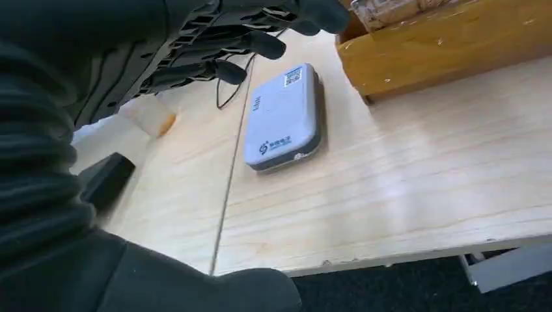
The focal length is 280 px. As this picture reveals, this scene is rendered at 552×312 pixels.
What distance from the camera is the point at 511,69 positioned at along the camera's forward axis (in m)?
0.22

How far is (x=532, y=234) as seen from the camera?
15.1 centimetres

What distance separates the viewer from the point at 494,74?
0.23 metres

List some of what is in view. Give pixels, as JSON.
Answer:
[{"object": "sensor", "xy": [284, 118]}]

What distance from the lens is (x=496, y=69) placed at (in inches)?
8.92

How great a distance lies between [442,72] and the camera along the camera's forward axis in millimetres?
235

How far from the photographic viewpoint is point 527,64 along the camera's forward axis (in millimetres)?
215
